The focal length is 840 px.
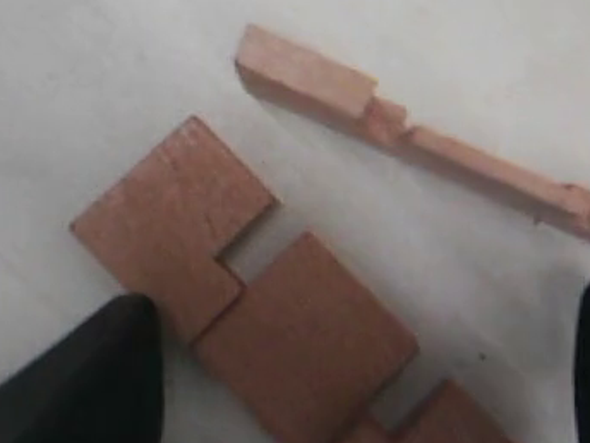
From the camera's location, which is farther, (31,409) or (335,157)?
(335,157)

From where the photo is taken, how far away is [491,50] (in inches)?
5.38

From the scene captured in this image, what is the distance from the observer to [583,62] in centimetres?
13.7

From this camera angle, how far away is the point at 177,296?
0.420 ft

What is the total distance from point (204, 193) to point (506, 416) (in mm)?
59

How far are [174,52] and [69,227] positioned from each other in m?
0.032

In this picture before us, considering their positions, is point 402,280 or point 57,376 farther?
point 402,280

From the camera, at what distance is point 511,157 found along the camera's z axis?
137 millimetres

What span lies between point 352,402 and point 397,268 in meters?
0.022

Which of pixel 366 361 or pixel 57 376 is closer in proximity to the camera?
pixel 57 376

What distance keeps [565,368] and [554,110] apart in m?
0.042

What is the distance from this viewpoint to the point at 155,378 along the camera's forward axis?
0.118 metres

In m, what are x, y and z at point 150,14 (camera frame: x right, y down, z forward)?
(-0.023, -0.033, 0.135)

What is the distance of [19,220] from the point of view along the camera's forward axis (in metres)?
0.134

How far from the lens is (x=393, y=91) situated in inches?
5.35

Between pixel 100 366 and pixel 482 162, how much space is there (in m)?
0.058

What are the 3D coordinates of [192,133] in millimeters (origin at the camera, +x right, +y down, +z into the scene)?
(-15, -13, 128)

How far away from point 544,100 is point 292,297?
5.3cm

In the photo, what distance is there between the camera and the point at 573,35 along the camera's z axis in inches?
5.41

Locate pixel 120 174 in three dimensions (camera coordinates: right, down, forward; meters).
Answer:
(-0.027, -0.008, 0.134)

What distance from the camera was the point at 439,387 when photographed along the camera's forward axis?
5.26 inches
